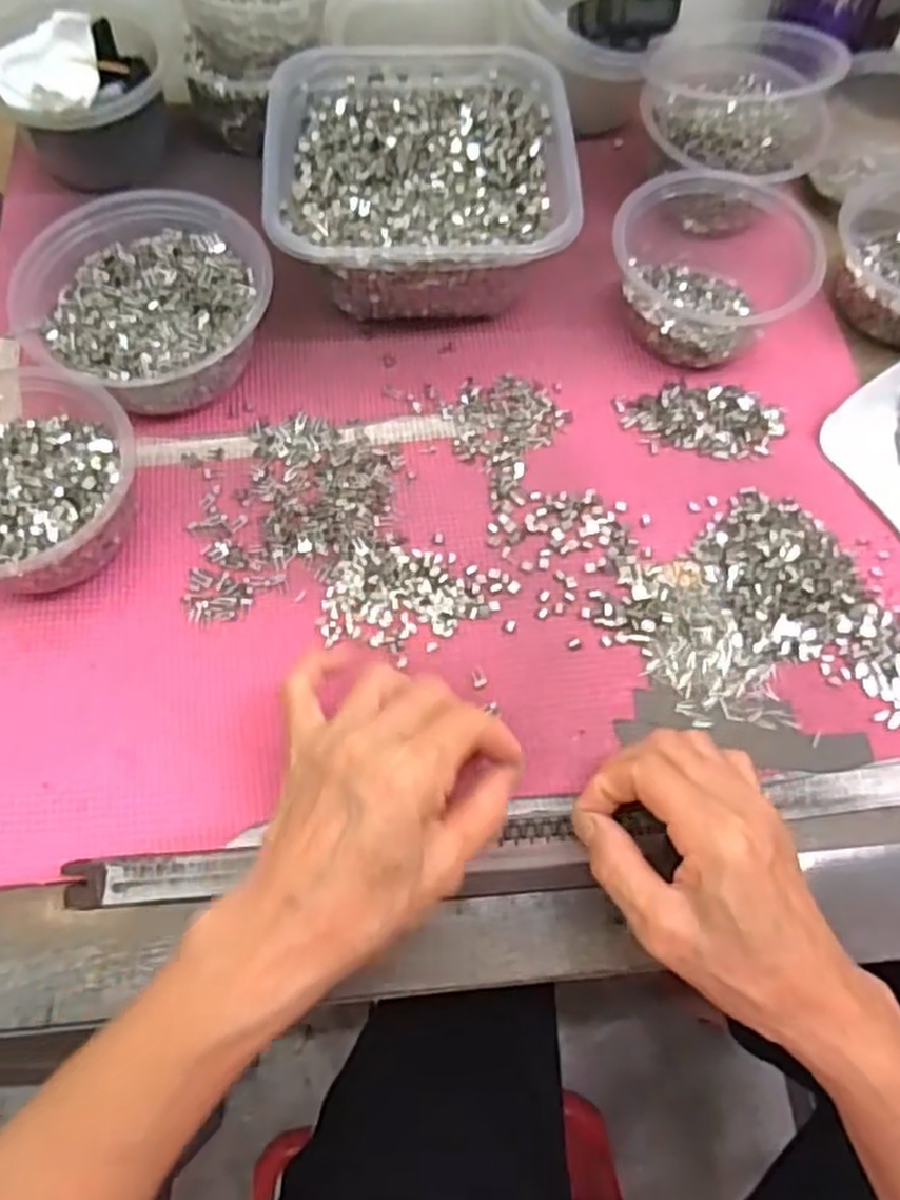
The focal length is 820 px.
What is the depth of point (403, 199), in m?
0.465
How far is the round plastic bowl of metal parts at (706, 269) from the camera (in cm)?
48.6
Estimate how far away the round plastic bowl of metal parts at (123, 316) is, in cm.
46.9
